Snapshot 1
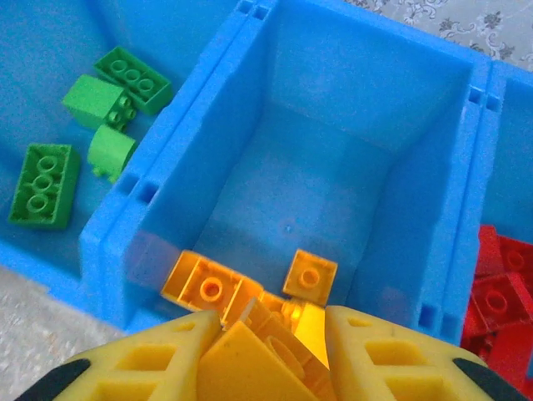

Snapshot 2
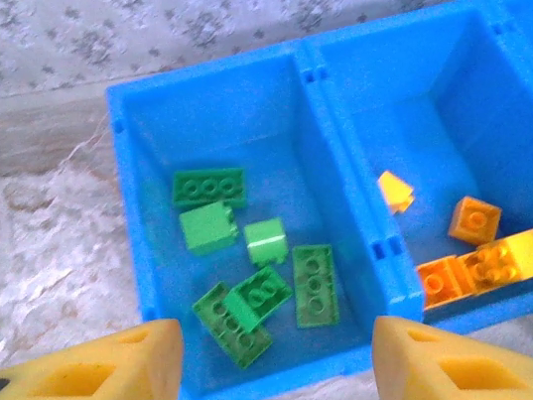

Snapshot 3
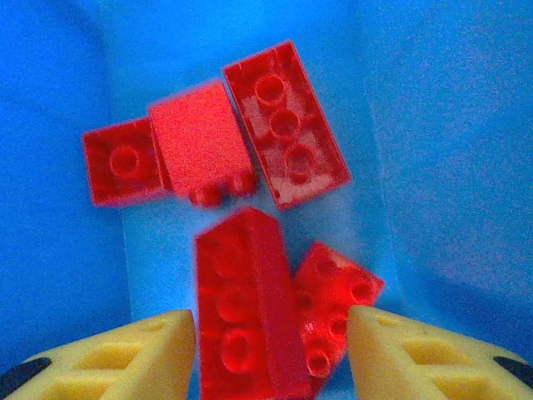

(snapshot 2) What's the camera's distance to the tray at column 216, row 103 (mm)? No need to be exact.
Around 324 mm
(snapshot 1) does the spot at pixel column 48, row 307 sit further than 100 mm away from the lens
Yes
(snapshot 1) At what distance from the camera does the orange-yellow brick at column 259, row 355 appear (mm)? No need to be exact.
Around 66 mm
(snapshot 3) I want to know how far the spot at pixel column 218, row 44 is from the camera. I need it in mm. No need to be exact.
Around 159 mm
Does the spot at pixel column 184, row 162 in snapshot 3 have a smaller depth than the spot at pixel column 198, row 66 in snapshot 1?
Yes
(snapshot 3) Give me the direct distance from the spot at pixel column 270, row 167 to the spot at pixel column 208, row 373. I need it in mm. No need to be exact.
Around 83 mm
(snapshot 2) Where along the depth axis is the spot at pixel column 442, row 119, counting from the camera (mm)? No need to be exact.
Around 385 mm
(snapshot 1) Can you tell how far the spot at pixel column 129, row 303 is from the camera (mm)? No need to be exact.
Around 174 mm
